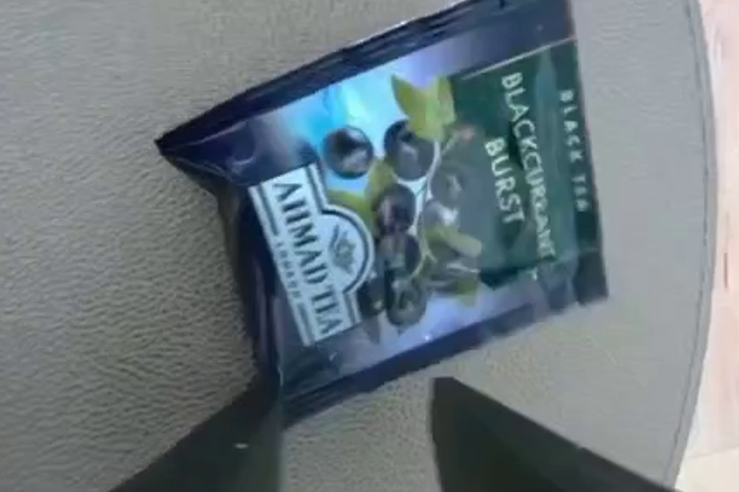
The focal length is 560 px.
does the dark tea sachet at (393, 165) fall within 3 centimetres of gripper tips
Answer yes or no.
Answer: No.
